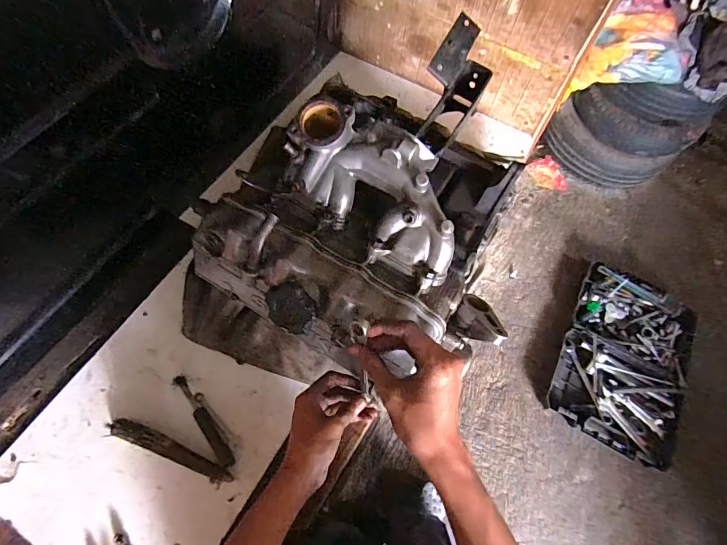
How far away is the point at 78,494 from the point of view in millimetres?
594

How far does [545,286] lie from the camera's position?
149.3 centimetres

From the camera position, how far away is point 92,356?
2.260ft

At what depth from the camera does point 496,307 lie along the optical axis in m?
1.48

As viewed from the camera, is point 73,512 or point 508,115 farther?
point 508,115

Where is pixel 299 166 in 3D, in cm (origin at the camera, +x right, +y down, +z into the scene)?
(-7.8, -13.0, 49.1)

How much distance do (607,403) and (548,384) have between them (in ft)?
0.62

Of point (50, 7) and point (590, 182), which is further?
point (590, 182)

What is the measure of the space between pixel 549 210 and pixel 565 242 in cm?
16.0

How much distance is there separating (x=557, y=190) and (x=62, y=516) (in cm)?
183.3

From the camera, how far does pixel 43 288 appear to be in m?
0.62

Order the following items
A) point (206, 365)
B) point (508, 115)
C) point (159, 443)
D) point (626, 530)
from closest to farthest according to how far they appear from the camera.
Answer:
point (159, 443)
point (206, 365)
point (508, 115)
point (626, 530)

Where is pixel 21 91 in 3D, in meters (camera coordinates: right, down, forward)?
(-0.397, -0.211, 0.466)

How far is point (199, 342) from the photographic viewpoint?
686 millimetres

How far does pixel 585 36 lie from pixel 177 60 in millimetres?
731

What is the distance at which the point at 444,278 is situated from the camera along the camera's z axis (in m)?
0.50

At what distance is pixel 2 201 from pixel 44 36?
206mm

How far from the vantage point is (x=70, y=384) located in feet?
2.19

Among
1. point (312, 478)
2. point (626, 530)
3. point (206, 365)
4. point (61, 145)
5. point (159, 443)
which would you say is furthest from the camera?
point (626, 530)

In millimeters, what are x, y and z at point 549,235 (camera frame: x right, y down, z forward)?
(747, -149, 1614)

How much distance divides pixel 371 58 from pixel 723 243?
5.278ft

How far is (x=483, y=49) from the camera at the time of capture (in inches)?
34.24

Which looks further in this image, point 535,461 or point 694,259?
point 694,259
